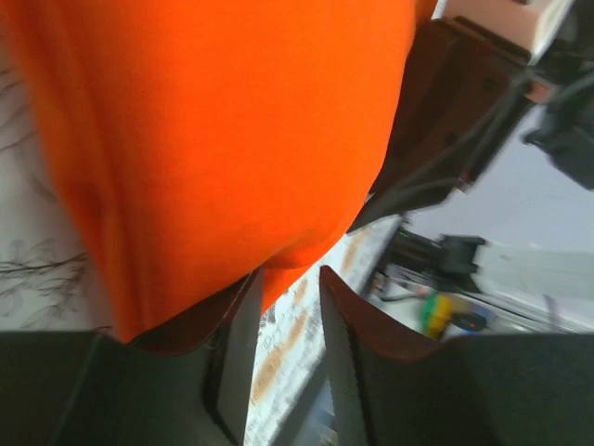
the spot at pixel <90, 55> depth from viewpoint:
2.4 in
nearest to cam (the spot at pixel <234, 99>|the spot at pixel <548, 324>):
The spot at pixel <234, 99>
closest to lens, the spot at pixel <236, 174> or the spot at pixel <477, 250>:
The spot at pixel <236, 174>
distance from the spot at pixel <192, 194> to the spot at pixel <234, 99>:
1.0 in
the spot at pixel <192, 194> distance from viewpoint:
3.4 in
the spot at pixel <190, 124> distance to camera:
3.0 in
